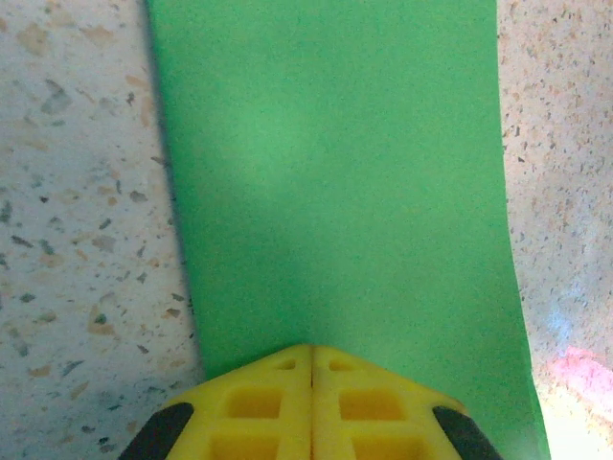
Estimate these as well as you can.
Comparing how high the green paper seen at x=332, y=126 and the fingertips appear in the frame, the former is higher.
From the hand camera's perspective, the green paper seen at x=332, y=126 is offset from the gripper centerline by 5 cm up.
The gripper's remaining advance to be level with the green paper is 2 cm.
